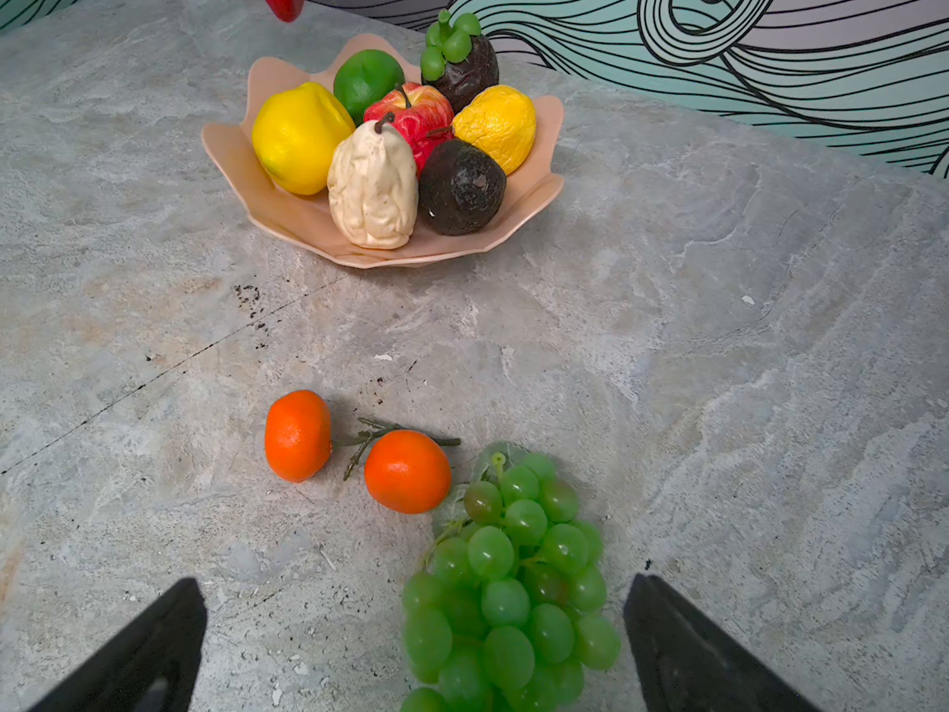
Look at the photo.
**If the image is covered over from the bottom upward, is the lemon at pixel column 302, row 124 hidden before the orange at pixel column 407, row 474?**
no

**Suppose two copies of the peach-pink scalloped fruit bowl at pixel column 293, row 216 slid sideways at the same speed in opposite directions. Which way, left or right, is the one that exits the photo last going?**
right

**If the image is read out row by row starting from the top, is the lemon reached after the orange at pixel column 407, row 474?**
no

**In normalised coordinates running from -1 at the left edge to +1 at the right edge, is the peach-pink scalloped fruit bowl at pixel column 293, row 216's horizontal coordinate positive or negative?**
negative

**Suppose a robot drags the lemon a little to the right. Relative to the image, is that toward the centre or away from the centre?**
toward the centre

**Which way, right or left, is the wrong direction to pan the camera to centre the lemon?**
right

